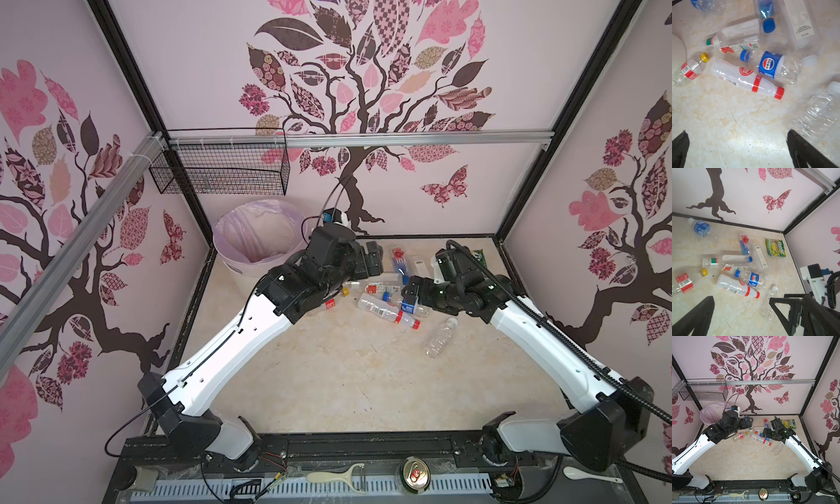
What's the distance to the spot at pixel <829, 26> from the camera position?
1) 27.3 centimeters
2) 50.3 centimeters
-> 1
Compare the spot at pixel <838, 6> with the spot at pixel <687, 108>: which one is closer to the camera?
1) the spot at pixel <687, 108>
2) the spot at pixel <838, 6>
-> 2
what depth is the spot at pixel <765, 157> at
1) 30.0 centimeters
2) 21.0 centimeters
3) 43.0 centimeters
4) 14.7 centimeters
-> 1
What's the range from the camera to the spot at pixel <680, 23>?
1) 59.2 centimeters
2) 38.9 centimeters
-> 2
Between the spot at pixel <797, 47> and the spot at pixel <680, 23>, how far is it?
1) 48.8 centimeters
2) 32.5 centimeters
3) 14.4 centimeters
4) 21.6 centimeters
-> 1
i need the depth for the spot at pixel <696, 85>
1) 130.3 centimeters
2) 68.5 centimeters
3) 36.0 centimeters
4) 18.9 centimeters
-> 3
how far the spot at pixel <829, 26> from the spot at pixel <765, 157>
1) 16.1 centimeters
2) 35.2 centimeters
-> 2
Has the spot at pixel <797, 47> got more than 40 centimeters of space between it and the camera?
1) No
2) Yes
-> 1
